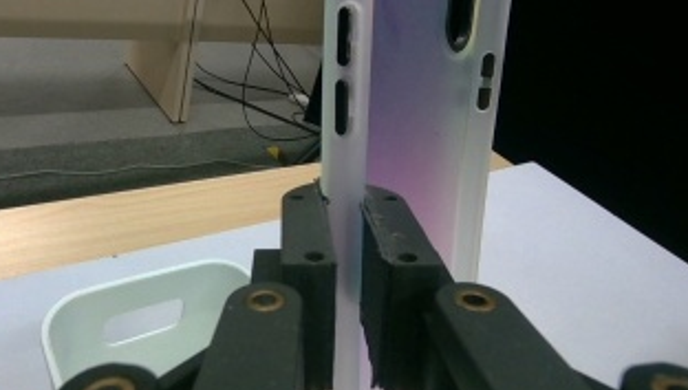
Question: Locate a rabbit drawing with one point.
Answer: Can't see any rabbit drawing.

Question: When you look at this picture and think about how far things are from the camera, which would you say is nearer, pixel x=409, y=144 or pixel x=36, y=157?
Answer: Pixel x=409, y=144.

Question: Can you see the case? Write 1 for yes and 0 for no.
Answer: 1

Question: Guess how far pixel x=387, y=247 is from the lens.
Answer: 3.4 inches.

